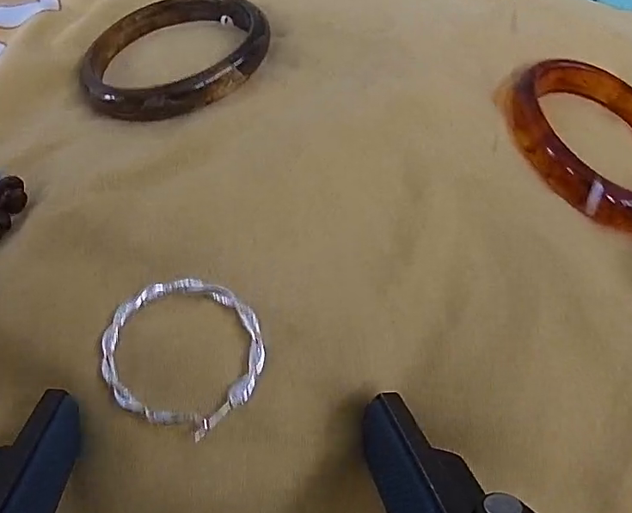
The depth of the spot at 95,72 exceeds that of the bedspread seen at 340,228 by 3.3 centimeters.
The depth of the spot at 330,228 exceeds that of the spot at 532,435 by 3.1 centimeters.
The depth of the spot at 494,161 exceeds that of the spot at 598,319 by 2.9 centimeters.
